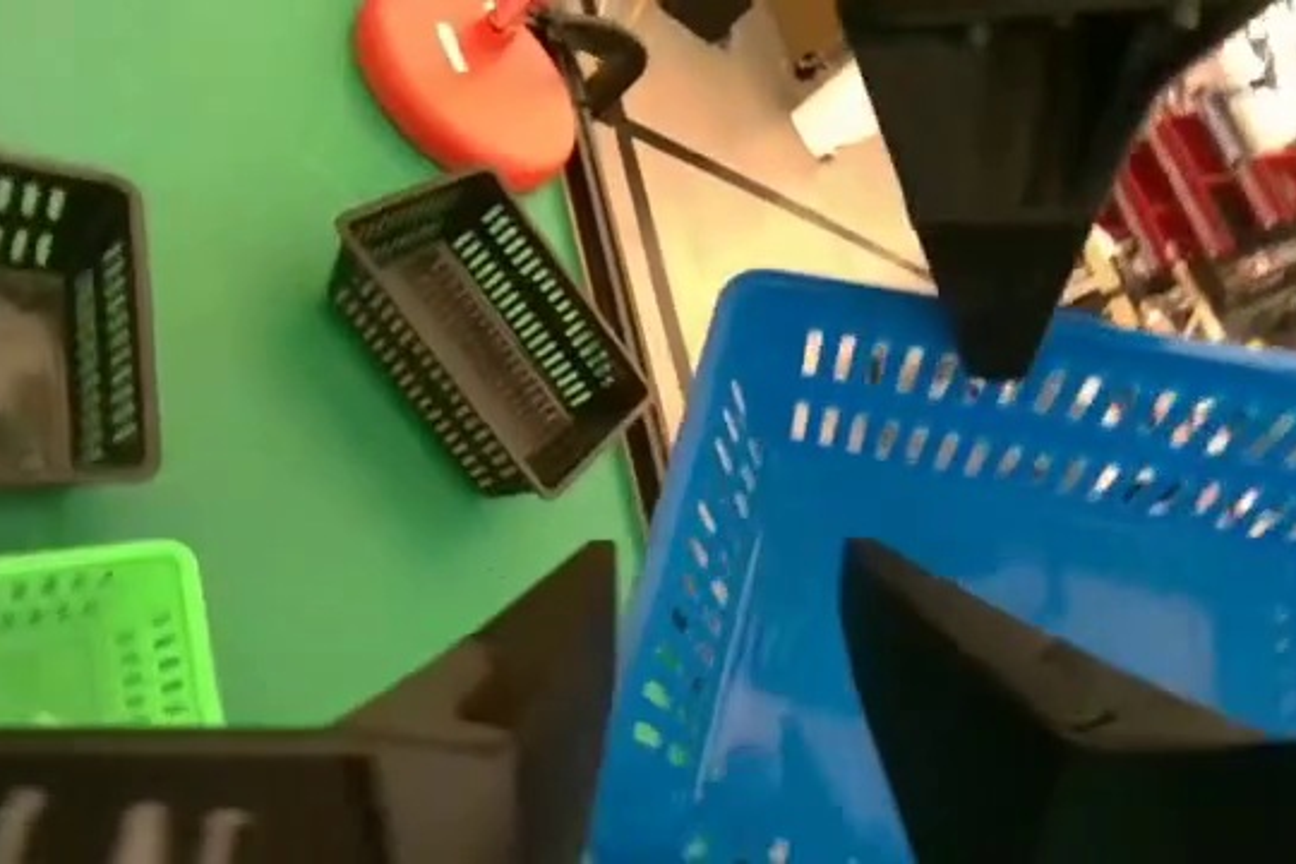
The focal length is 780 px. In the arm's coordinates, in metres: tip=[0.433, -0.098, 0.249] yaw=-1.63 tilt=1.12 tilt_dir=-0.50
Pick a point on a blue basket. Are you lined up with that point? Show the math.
Blue basket: pixel (1155, 493)
Where the gripper would land if lowered vertically: (205, 798)
Error right in the picture ≈ 0.114 m
Error up in the picture ≈ 0.044 m
Picture right, in the arm's axes = (cos(yaw), sin(yaw)) = (cos(-1.63), sin(-1.63)) = (-0.059, -0.998)
Picture up, in the arm's axes = (-sin(yaw), cos(yaw)) = (0.998, -0.059)
Move = error right * picture right + error up * picture up = 0.114 * (-0.059, -0.998) + 0.044 * (0.998, -0.059) = (0.037, -0.116) m
Goal = tip + move = (0.433, -0.098) + (0.037, -0.116) = (0.470, -0.214) m
Length of the move = sqrt(0.037^2 + (-0.116)^2) = 0.122 m
Lined up (within 0.02 m)? 0.122 >= 0.02, so no
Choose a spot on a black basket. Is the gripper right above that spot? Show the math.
Black basket: pixel (462, 301)
Where the gripper would land if lowered vertically: (205, 798)
Error right in the picture ≈ 0.052 m
Error up in the picture ≈ 0.258 m
Picture right, in the arm's axes = (cos(yaw), sin(yaw)) = (cos(-1.63), sin(-1.63)) = (-0.059, -0.998)
Picture up, in the arm's axes = (-sin(yaw), cos(yaw)) = (0.998, -0.059)
Move = error right * picture right + error up * picture up = 0.052 * (-0.059, -0.998) + 0.258 * (0.998, -0.059) = (0.254, -0.067) m
Goal = tip + move = (0.433, -0.098) + (0.254, -0.067) = (0.687, -0.165) m
Length of the move = sqrt(0.254^2 + (-0.067)^2) = 0.263 m
Lined up (within 0.02 m)? 0.263 >= 0.02, so no
